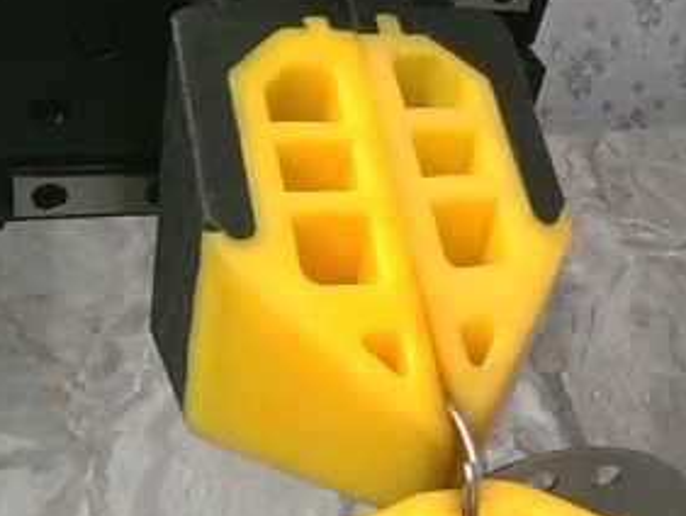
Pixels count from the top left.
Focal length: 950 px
How long would a straight line from the point at <285, 1> to the point at <66, 470> be? (in centimeters) No need to be exact. Don't use digits.
Forty-one centimetres.
Estimate the distance from the camera to the point at <234, 312>. (in centimeters) No need to be exact. Don't use digits.
Twelve centimetres.
Nearer to camera: the point at <429, 500>, or the point at <285, 1>?
The point at <429, 500>.
does the camera sit more than 6 centimetres from the point at <305, 149>
Yes.
I'd like the distance from the camera to the point at <105, 152>. (in centimeters) No need to be exact. Don't use digits.
Seventeen centimetres.
How far does the camera sit from the point at <66, 470>? (in centimeters) No need to be exact. Don't use digits.
Fifty centimetres.
Range to the point at <3, 371>? (in centimeters) No need to be exact. Don't use digits.
Fifty-six centimetres.
